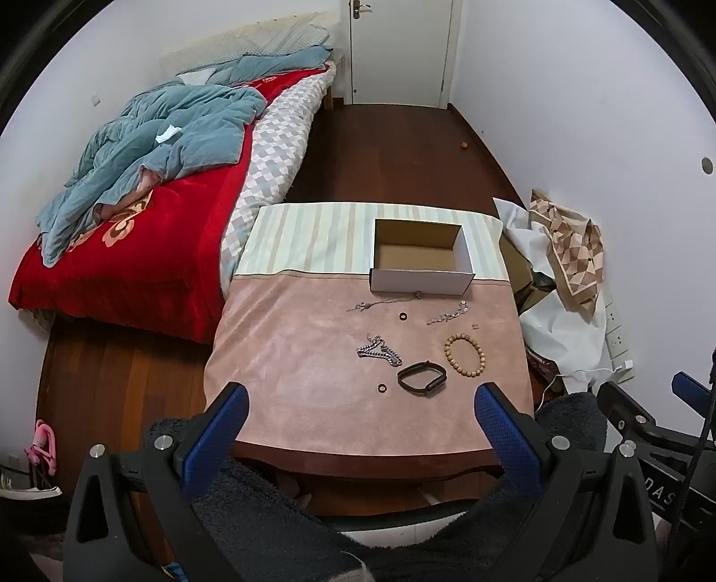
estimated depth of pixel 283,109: 0.906 m
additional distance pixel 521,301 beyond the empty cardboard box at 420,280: 0.426 m
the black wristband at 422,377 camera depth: 0.431 m
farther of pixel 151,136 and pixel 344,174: pixel 344,174
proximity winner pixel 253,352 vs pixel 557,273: pixel 253,352
